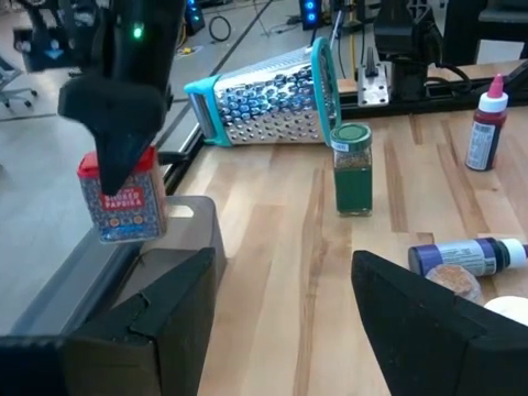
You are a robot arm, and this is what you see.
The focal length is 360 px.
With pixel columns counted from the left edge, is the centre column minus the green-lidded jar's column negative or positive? negative
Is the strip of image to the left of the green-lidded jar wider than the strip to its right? yes
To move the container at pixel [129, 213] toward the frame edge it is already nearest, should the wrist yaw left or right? right
